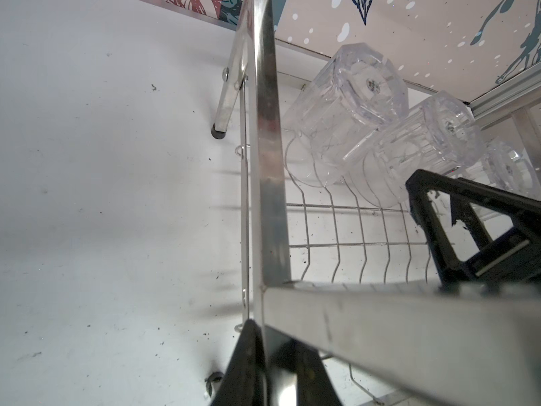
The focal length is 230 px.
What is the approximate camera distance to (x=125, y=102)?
0.23 metres

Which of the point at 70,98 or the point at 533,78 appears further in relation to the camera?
the point at 533,78

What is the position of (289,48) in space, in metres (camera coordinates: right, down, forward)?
(0.031, -0.236, 0.368)

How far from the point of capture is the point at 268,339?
7.1 centimetres

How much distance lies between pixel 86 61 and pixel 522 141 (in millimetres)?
809

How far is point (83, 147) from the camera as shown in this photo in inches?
8.04

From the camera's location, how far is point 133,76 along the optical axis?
239 millimetres

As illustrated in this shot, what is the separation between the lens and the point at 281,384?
0.06 m

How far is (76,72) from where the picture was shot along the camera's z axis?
21.8cm

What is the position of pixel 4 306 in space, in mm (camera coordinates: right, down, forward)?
(-183, 67, 161)

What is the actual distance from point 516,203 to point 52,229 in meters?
0.30

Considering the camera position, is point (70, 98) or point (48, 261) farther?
point (70, 98)

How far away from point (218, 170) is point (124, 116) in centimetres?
10.1

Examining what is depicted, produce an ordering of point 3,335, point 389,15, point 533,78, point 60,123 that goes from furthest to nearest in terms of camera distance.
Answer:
point 533,78
point 389,15
point 60,123
point 3,335

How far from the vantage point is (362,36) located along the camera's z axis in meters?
0.38

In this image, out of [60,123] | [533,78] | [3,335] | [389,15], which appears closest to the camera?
[3,335]

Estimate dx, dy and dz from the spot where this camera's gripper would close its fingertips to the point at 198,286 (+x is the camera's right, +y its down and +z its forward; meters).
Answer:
(-0.066, 0.022, 0.116)

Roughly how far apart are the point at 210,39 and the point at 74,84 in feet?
0.53

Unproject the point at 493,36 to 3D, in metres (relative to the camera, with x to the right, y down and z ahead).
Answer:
(0.411, -0.287, 0.407)

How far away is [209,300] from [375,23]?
45.4 cm

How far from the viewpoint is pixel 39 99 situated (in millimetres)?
200

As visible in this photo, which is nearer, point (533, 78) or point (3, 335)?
point (3, 335)

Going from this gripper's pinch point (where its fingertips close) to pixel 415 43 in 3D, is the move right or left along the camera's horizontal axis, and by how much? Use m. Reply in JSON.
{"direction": "right", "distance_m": 0.267}

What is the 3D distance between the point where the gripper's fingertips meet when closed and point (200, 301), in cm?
13.4

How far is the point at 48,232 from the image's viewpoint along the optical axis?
0.18m

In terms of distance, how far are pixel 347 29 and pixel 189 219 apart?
38.0cm

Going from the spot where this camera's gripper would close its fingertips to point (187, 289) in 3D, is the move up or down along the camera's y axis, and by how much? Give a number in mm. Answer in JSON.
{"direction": "down", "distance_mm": 23}
